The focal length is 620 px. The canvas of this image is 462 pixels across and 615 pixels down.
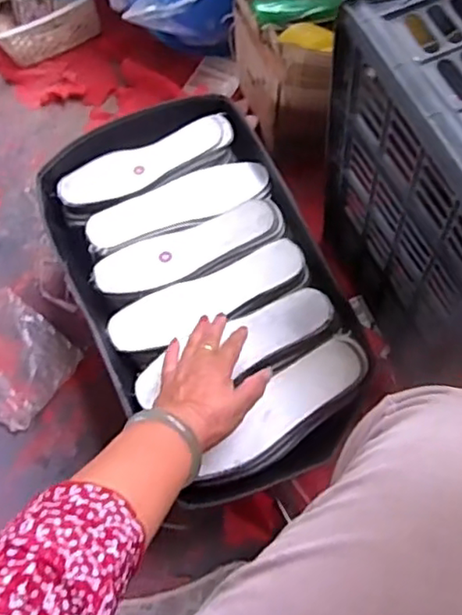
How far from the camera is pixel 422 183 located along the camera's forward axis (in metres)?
0.52

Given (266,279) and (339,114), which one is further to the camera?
(266,279)

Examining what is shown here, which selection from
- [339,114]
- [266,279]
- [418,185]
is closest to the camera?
[418,185]

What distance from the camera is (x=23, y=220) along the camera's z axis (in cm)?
97.8

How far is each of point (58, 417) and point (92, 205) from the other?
28.4 centimetres

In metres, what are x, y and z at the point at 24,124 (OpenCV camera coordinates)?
(-0.334, -0.309, 1.042)

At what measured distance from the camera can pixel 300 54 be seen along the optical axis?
2.368ft

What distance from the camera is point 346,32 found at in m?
0.50

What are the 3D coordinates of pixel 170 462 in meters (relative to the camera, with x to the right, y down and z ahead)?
(-0.045, 0.122, 0.540)

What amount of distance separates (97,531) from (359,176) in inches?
16.89

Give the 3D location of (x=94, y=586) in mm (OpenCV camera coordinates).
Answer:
(-78, 164, 414)

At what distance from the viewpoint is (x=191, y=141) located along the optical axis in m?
0.82

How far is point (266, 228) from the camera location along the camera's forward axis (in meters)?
0.79

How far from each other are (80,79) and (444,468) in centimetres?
94.0

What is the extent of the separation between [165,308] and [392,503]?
439 mm

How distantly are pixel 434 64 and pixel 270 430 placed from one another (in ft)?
1.30

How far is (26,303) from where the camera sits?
0.93m

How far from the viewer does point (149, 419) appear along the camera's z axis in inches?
23.01

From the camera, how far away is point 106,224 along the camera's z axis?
799 millimetres

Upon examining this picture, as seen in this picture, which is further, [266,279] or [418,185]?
[266,279]

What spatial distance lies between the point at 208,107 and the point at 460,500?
63.0 centimetres

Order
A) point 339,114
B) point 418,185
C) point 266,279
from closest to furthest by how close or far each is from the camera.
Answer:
point 418,185, point 339,114, point 266,279
